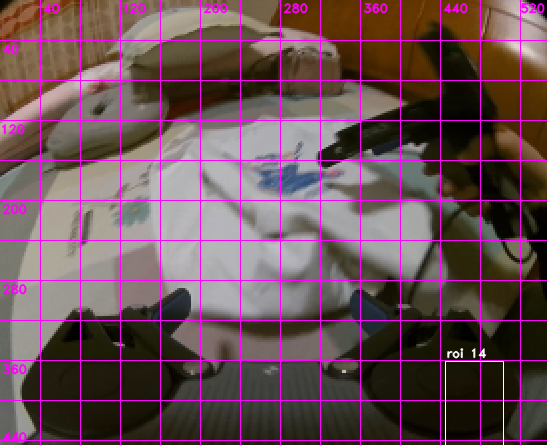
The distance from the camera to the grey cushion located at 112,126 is 16.7 inches.
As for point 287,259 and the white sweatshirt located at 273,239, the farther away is the white sweatshirt located at 273,239.
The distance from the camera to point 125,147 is 18.4 inches.
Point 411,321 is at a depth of 3.1 inches.
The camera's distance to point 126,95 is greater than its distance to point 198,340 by 12.7 inches.
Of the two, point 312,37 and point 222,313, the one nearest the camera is point 222,313.
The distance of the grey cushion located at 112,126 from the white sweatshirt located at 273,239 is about 18.1 inches.
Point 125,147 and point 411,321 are 22.7 inches apart.
